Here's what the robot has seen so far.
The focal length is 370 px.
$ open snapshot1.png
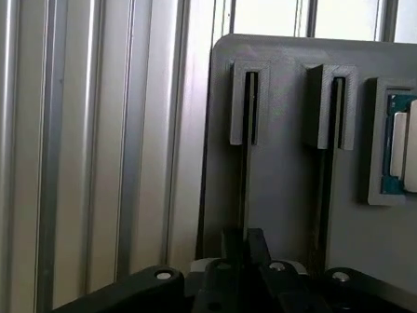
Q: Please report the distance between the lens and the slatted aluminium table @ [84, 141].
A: 0.180 metres
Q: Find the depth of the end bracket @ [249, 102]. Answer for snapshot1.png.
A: 0.149 metres
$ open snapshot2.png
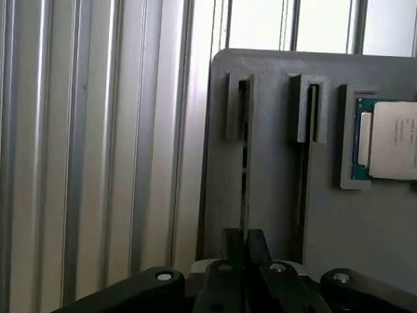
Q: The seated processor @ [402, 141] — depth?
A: 0.194 metres
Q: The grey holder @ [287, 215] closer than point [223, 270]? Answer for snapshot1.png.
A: No
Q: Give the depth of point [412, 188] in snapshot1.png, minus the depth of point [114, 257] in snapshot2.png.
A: -0.061 metres
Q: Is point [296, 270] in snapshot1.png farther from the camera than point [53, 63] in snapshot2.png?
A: No
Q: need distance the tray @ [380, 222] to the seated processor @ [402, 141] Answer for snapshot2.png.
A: 0.051 metres
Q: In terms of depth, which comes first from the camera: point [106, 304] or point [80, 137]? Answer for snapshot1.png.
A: Point [106, 304]
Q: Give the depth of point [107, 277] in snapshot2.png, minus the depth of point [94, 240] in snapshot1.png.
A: 0.038 metres
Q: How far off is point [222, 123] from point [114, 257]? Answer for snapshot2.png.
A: 0.103 metres
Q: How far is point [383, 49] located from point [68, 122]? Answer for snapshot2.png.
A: 0.189 metres
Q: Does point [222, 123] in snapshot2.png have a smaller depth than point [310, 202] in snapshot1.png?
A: No
